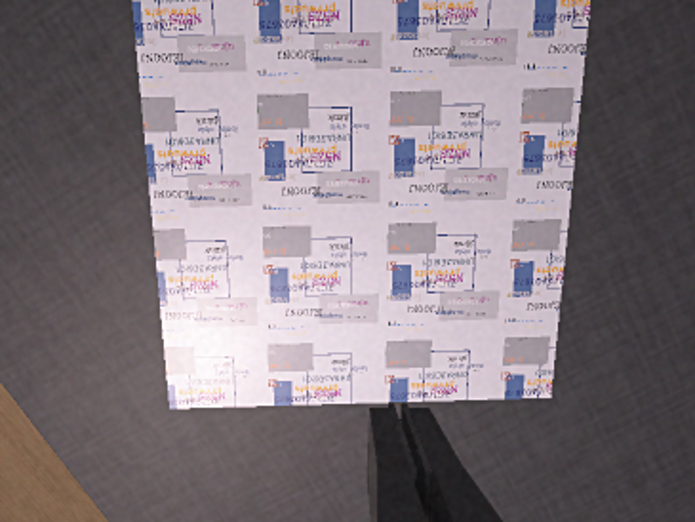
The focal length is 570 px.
The point at (663,465) appears at a camera distance of 0.34 m.
From where the picture was taken, the point at (242,185) is about 0.28 m away.
The point at (6,374) sits 0.29 m from the camera.
Between the point at (503,239) and the point at (678,479), the lens is nearest to the point at (503,239).
Comparing how far the point at (337,50) and the point at (636,357) are from the camera, the nearer is the point at (337,50).
Measured in 3D, the distance from the point at (6,374) to the point at (663,465) is 0.37 m.
The straight-line distance between the point at (337,50) and the point at (503,239) is 0.12 m.
